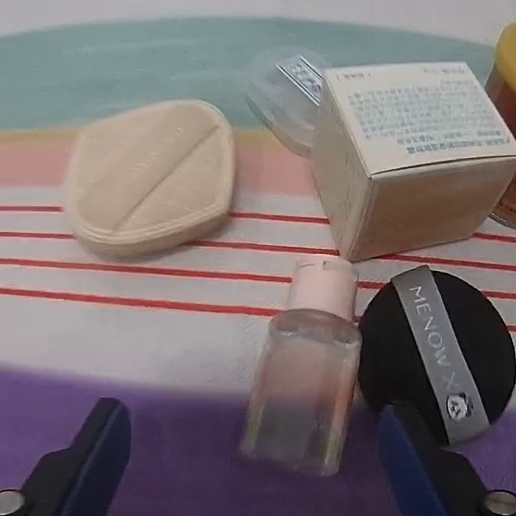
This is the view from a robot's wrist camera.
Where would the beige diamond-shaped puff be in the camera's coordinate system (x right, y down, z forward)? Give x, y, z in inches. (-1.4, -1.5, 6.3)
